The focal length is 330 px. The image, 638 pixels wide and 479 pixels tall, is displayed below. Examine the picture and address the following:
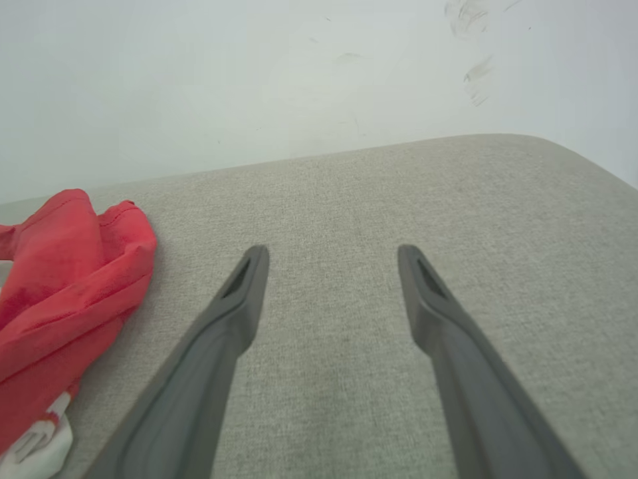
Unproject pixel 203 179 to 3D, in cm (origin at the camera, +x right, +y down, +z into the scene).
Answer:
(-12.9, -6.8, 36.4)

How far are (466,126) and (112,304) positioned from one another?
1.958 feet

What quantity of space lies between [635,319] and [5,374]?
0.30 m

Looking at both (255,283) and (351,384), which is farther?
(351,384)

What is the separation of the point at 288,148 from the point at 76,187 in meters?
0.38

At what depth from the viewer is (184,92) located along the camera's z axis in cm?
50.3

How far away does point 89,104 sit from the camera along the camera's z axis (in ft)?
1.64

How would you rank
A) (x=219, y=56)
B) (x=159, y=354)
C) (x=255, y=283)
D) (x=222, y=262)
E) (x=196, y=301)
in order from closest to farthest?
(x=255, y=283) < (x=159, y=354) < (x=196, y=301) < (x=222, y=262) < (x=219, y=56)

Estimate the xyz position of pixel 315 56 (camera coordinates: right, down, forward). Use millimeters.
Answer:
(-5, -280, 488)

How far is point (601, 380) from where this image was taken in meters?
0.14

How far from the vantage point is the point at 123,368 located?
17.2cm

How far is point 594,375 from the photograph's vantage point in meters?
0.14

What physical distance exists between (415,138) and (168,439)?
0.60 meters

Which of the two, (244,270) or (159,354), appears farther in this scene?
(159,354)

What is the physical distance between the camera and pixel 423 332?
84mm

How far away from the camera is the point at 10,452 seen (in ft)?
0.42

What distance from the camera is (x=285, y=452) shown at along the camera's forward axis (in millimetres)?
134

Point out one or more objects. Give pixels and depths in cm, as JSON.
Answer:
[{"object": "garment", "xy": [39, 299], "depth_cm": 17.0}]
